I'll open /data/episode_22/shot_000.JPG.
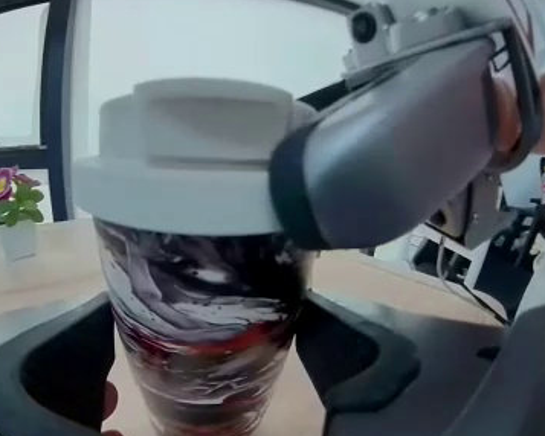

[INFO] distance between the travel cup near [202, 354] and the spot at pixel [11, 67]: 1347 millimetres
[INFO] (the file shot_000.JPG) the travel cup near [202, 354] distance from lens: 77 millimetres
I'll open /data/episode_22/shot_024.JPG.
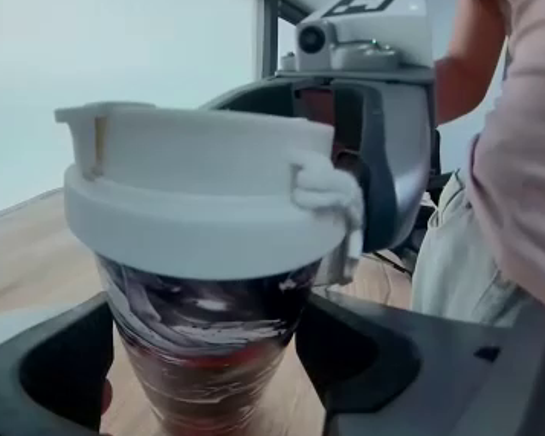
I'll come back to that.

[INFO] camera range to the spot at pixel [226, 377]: 89 millimetres
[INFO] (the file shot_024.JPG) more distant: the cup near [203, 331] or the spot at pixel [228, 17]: the spot at pixel [228, 17]
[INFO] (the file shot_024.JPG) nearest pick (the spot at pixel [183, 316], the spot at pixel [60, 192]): the spot at pixel [183, 316]
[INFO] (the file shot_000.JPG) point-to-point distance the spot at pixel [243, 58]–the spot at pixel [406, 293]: 1065 millimetres
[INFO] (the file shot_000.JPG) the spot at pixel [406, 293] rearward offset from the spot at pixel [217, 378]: 240 millimetres
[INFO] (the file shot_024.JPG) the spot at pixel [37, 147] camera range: 526 millimetres
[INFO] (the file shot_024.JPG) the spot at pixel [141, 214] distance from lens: 49 millimetres
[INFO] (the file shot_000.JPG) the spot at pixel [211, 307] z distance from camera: 67 millimetres
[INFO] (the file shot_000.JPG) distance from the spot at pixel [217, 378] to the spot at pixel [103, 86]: 1108 millimetres
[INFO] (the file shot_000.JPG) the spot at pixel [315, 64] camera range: 1068 millimetres
